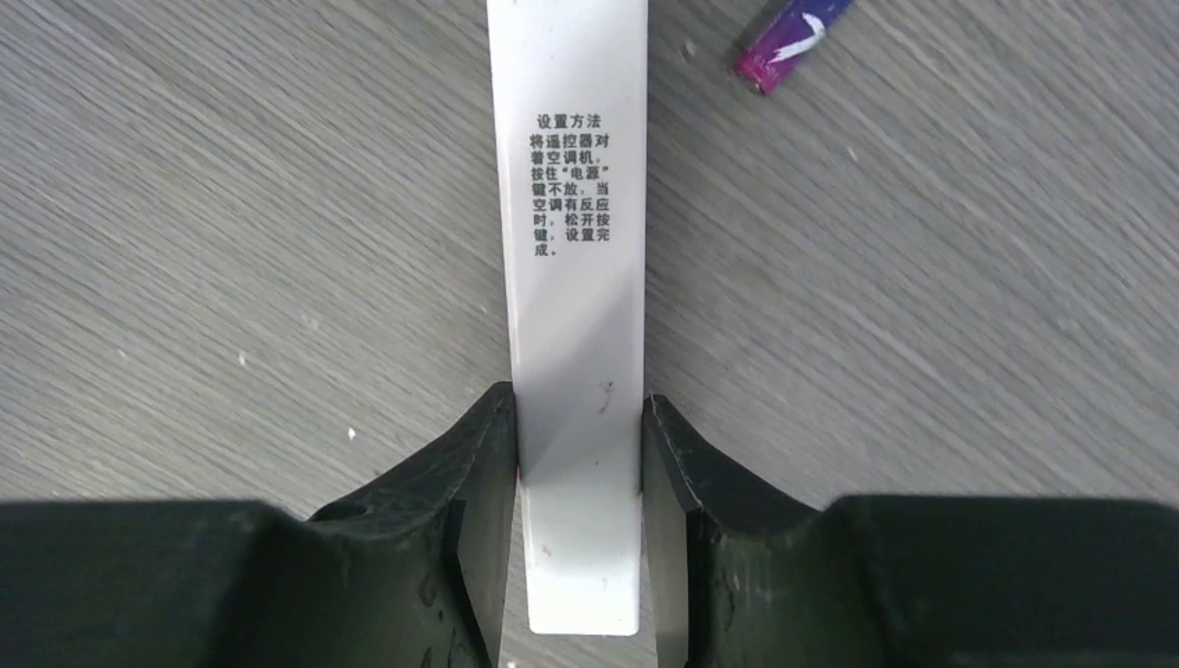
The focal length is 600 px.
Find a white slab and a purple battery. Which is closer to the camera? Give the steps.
White slab: at (566, 42), depth ≈ 10.8 cm
Purple battery: at (768, 63), depth ≈ 13.0 cm
Compare the depths: 10.8 < 13.0
Closer: white slab
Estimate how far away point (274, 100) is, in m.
0.14
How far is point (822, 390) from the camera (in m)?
0.16
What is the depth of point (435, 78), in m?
0.14
